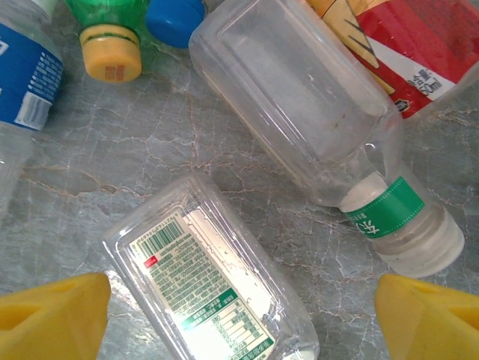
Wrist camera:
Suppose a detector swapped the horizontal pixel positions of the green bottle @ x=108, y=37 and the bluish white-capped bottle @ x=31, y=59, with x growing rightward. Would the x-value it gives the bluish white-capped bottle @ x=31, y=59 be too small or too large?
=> too large
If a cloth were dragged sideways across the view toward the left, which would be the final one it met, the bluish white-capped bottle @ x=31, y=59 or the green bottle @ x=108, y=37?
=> the bluish white-capped bottle
